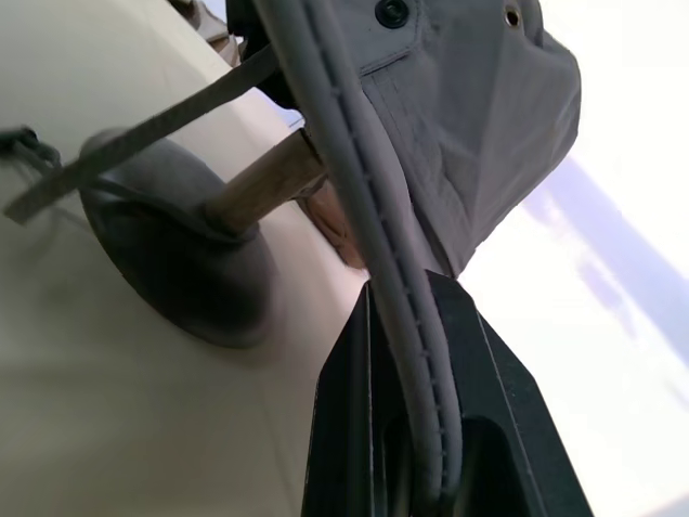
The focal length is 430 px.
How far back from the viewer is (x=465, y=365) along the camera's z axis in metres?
0.062

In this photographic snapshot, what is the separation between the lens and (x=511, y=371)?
0.063 metres

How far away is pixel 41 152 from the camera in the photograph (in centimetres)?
15.8

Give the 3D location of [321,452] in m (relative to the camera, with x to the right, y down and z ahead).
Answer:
(-0.003, 0.025, 0.055)

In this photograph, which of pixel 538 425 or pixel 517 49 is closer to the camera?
pixel 538 425

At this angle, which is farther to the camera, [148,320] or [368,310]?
[148,320]

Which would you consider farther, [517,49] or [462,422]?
[517,49]

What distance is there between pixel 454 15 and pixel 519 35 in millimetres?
27

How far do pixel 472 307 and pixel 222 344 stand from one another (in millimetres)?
141

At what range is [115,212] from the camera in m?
0.173

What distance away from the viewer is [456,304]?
7.2cm

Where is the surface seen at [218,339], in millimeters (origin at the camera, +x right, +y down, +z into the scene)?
(-55, 36, 186)

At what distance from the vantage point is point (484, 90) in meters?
0.136

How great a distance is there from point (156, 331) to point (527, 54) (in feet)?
0.538

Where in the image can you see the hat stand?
(181, 259)

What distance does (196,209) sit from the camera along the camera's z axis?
0.698 feet

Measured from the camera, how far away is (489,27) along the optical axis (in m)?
0.130

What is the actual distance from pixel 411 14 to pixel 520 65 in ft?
0.156
